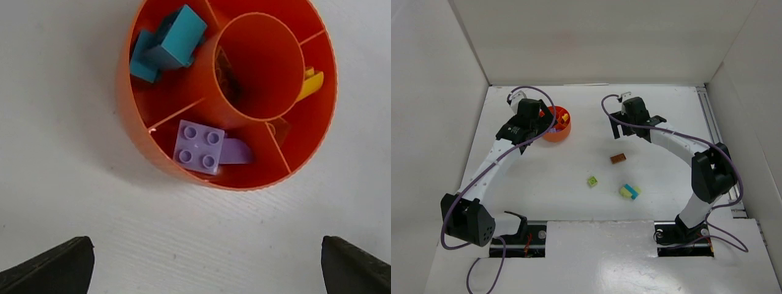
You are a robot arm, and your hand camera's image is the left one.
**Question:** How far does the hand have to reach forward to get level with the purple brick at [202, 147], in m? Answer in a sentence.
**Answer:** The forward distance from the fingertips along the gripper's pointing direction to the purple brick at [202, 147] is 0.111 m.

